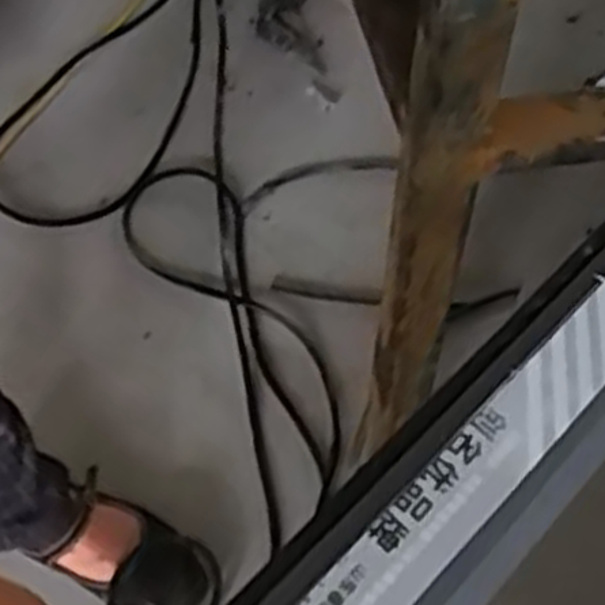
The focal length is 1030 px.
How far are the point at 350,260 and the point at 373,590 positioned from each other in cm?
101.1

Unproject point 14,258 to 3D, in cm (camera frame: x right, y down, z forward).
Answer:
(-36.4, -5.8, 134.5)

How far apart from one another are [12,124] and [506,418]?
1.231 metres

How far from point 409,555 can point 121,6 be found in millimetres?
1403

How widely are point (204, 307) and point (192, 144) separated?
0.881 feet

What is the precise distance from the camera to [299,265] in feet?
4.360

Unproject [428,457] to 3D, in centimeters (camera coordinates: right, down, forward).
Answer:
(4.1, 4.9, 33.6)

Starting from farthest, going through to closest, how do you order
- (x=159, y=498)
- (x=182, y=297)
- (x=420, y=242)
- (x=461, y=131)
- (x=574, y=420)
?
(x=182, y=297) > (x=159, y=498) > (x=420, y=242) > (x=461, y=131) > (x=574, y=420)

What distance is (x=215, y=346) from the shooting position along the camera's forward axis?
125.9cm

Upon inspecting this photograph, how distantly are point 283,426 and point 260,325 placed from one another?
0.144 metres

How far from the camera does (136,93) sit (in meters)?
1.478

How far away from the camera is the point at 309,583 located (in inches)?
12.24

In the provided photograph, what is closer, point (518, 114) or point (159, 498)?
point (518, 114)

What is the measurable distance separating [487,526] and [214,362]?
3.072 feet

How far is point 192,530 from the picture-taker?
44.00 inches

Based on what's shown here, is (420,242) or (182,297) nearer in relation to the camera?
(420,242)

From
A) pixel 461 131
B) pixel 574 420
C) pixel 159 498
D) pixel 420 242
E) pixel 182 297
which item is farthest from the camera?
pixel 182 297

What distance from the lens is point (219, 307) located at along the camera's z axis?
50.86 inches

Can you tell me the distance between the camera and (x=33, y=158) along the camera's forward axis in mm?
1420

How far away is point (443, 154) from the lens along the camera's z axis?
0.697 meters

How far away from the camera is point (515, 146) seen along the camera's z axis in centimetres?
70.1

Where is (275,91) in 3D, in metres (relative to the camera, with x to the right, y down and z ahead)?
(-0.040, -0.310, 1.500)
